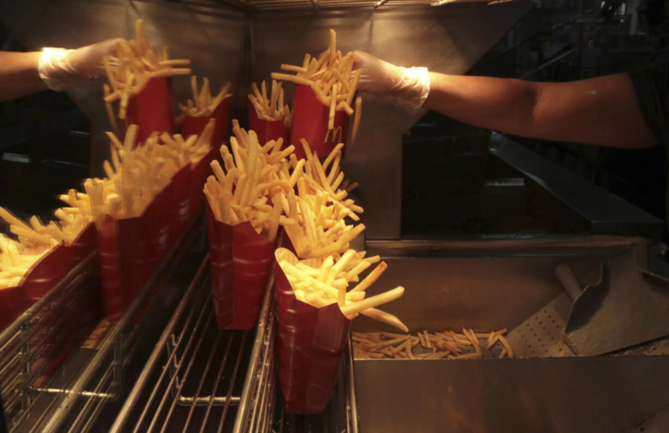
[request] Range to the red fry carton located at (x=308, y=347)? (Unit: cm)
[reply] 53.7 centimeters
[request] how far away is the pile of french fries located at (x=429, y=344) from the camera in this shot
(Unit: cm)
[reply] 90.5 centimeters
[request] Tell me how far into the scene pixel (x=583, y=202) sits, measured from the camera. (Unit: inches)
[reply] 39.2 inches
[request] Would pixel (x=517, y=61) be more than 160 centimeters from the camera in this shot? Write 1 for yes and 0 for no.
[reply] 0
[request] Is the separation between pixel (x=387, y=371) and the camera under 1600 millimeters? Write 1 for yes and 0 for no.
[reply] 1
